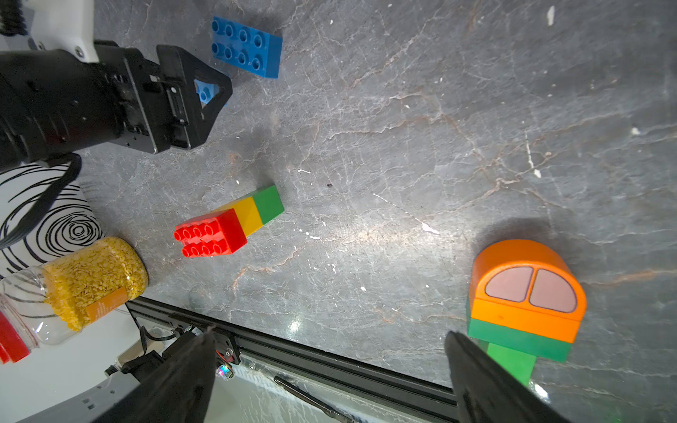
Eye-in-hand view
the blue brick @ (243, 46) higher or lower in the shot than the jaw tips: higher
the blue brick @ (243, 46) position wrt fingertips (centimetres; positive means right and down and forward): [-8.1, -11.6, 18.6]
